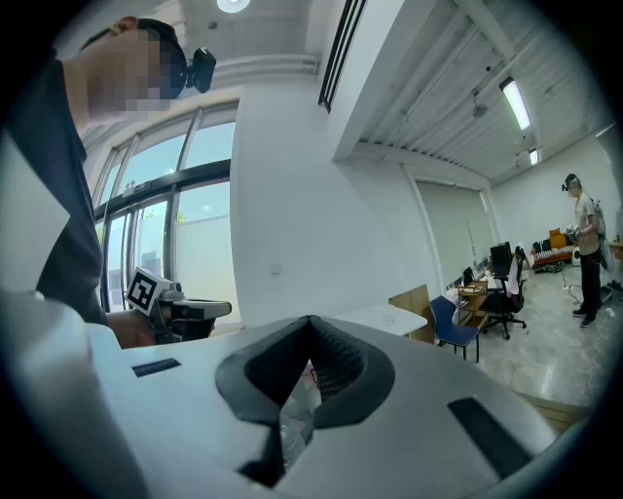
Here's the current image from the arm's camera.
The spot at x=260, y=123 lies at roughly 1.6 m from the camera.
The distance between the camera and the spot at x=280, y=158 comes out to 1.5 m.
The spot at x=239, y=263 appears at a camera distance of 1.2 m.
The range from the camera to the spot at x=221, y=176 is 1.6 m.
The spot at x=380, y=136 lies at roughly 1.6 m from the camera.
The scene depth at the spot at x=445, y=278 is 1.9 m.
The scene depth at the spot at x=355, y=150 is 1.6 m.
